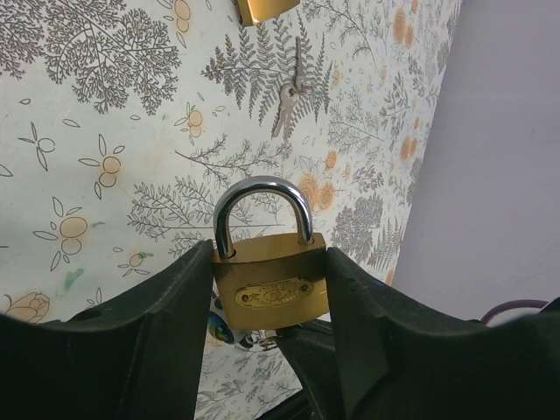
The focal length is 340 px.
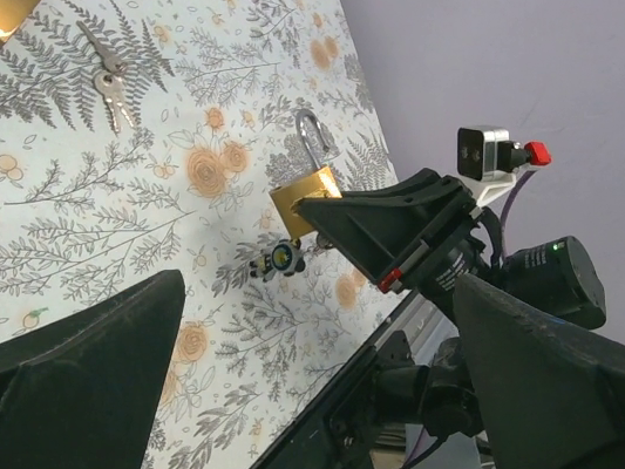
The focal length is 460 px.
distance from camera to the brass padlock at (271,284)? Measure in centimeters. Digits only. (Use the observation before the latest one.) 14.1
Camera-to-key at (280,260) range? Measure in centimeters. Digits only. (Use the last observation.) 35.9
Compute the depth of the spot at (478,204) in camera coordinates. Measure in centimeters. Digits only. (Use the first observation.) 60.0
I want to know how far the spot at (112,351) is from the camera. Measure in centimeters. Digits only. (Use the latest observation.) 10.3
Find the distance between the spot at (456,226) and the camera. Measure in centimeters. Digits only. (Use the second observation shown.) 33.5
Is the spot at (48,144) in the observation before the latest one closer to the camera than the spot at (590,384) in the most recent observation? No.
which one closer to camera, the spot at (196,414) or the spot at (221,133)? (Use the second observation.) spot at (196,414)
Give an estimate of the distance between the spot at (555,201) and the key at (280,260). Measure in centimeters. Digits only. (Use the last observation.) 46.0
